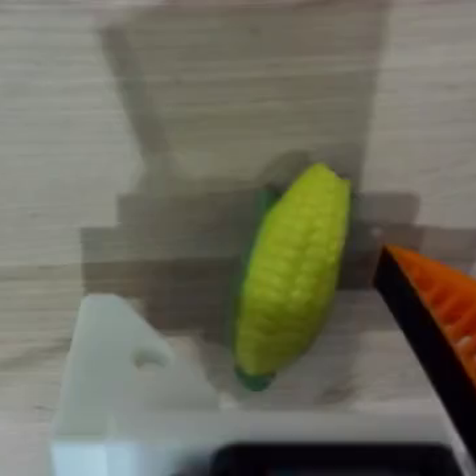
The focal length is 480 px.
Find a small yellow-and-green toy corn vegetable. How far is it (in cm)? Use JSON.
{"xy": [294, 275], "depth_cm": 16.4}
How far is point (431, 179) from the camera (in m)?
0.181
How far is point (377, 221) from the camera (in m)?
0.189
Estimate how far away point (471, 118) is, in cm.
17.0
